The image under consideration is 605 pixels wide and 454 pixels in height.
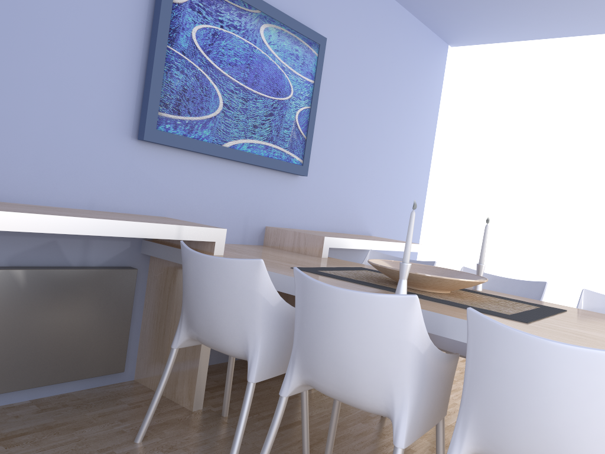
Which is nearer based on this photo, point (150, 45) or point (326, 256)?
point (150, 45)

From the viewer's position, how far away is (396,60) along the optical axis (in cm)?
423

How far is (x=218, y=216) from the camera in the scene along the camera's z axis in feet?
9.71

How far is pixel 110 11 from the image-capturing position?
7.58 ft

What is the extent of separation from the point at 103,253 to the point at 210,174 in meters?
0.74

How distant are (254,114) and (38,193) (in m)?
1.26

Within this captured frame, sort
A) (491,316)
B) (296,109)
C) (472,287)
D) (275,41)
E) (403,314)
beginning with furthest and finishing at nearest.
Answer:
(296,109), (275,41), (472,287), (491,316), (403,314)

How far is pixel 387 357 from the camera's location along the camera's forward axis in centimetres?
146

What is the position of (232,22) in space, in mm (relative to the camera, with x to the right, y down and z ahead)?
(-369, -1077, 2765)

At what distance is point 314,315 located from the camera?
1574mm

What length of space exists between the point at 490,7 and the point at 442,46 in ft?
2.81

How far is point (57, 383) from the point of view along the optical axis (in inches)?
88.9

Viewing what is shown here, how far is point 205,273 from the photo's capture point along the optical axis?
1859 mm

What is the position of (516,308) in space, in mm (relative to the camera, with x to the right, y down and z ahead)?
(803, 308, 1970)

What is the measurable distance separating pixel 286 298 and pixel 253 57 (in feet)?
4.59

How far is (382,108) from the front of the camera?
4.16 metres

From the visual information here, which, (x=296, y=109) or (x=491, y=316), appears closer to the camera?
(x=491, y=316)

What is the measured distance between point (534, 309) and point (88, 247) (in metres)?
1.91

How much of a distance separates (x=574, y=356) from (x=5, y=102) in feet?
6.88

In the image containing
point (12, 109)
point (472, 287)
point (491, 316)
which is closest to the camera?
point (491, 316)

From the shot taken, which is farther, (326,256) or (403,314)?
(326,256)

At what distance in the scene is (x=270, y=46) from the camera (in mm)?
3010

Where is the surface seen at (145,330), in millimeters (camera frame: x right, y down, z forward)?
(-786, 517, 2626)
